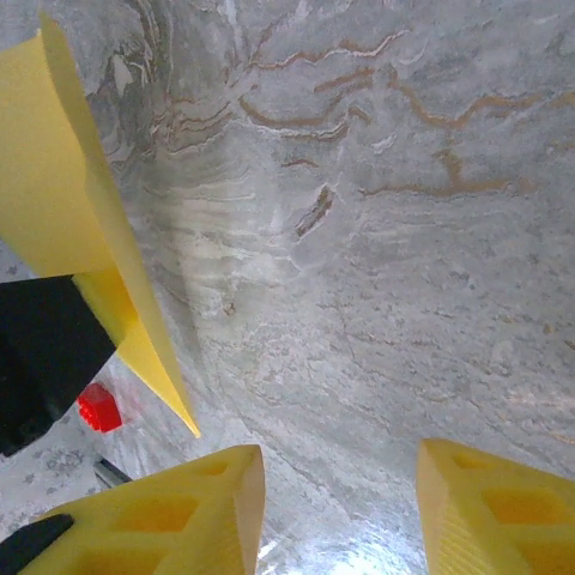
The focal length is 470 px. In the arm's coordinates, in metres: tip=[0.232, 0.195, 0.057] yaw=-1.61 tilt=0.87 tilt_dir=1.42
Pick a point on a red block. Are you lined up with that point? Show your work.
Red block: pixel (98, 410)
Going straight down, the gripper lands at: (470, 383)
Gap right in the image ≈ -0.377 m
Gap up in the image ≈ -0.193 m
Image right, in the arm's axes = (cos(yaw), sin(yaw)) = (cos(-1.61), sin(-1.61)) = (-0.039, -0.999)
Image up, in the arm's axes = (-sin(yaw), cos(yaw)) = (0.999, -0.039)
Move = gap right × image right + gap up × image up = -0.377 × (-0.039, -0.999) + (-0.193) × (0.999, -0.039) = (-0.178, 0.384) m
New position = tip + move = (0.232, 0.195) + (-0.178, 0.384) = (0.054, 0.579) m
Length of the move = √((-0.178)² + 0.384²) = 0.423 m
Lined up (within 0.02 m)? 0.423 ≥ 0.02, so no
